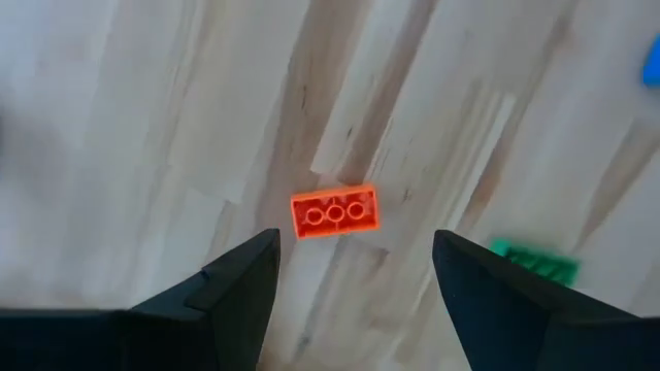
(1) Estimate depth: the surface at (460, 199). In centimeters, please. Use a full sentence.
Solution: The estimated depth of the surface at (460, 199) from the camera is 28.1 centimeters.
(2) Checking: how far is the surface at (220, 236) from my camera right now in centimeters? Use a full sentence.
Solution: The z-distance from the camera to the surface at (220, 236) is 28.6 centimeters.
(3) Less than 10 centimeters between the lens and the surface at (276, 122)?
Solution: No.
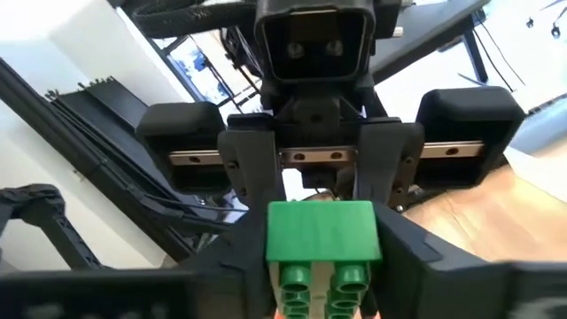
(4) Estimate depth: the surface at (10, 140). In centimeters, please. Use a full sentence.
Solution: The estimated depth of the surface at (10, 140) from the camera is 235.5 centimeters.
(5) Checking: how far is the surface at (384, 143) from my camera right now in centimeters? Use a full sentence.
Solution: The z-distance from the camera to the surface at (384, 143) is 13.3 centimeters.
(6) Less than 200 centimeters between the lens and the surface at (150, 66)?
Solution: No.
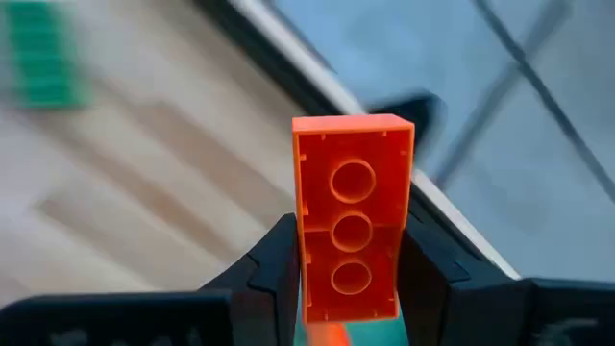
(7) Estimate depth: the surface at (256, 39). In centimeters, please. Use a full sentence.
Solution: The estimated depth of the surface at (256, 39) from the camera is 25.8 centimeters.
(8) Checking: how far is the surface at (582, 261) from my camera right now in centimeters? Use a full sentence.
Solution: The z-distance from the camera to the surface at (582, 261) is 137.9 centimeters.
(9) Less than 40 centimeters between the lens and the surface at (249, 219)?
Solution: Yes.
